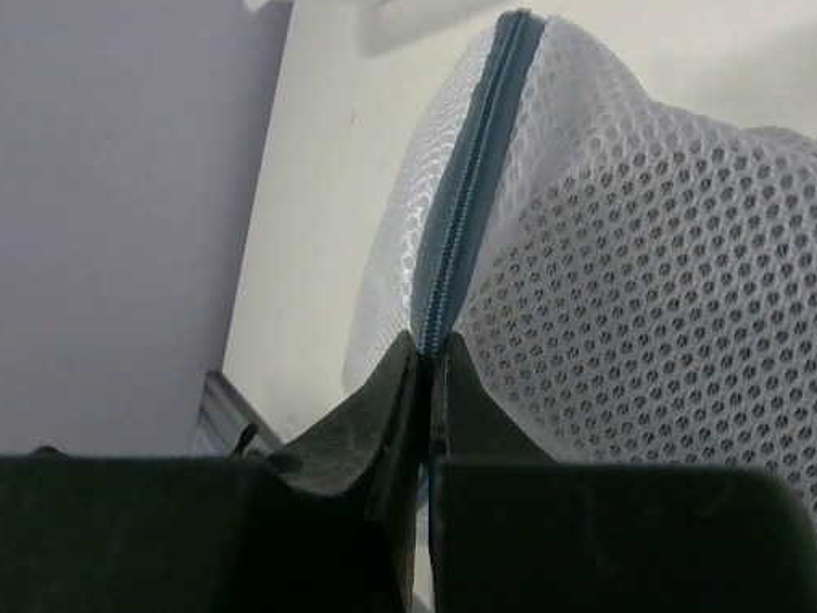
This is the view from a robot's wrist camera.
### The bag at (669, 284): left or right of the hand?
right

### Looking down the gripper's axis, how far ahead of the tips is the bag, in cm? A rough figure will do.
1

